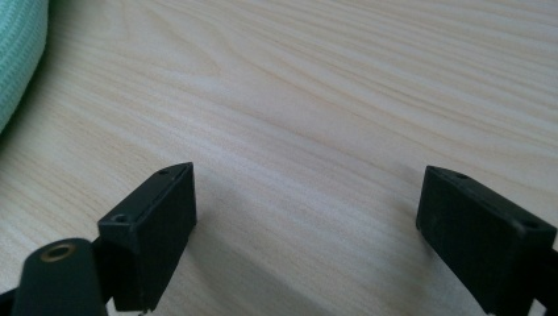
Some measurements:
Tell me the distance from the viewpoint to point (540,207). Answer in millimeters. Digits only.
106

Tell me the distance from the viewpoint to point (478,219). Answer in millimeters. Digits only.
67

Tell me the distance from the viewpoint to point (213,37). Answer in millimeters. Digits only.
151

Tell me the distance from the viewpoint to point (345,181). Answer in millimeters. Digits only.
112

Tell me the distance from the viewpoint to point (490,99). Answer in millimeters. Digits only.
131

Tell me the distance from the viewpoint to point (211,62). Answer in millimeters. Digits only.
142

